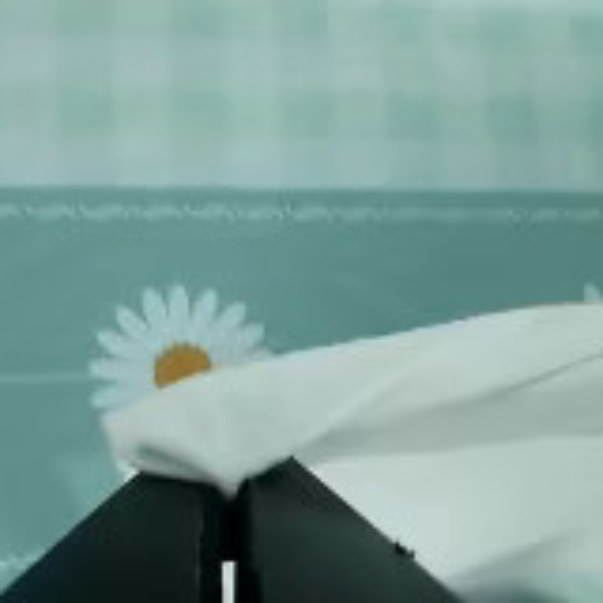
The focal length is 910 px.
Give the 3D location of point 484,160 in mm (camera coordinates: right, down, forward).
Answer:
(131, -102, 663)

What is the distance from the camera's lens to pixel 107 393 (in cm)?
55.0

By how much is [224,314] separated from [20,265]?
13.2cm

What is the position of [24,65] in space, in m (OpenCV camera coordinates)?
(-0.186, -0.159, 0.601)

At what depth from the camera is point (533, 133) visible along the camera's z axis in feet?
2.228

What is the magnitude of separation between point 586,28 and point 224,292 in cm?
36.3

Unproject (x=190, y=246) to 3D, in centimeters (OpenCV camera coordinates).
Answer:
(-7.3, -3.6, 59.0)

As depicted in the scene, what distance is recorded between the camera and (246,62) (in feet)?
2.107

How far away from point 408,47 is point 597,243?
0.197 m

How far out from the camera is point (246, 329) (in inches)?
22.91

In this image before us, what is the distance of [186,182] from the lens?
23.78 inches

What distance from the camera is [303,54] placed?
2.150 ft

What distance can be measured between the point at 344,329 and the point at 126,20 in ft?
0.872

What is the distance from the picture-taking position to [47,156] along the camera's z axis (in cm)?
58.7

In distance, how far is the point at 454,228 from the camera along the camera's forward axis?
0.638 m

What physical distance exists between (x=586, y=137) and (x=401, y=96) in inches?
5.64

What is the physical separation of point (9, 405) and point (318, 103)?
29.7 centimetres

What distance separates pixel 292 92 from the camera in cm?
64.3
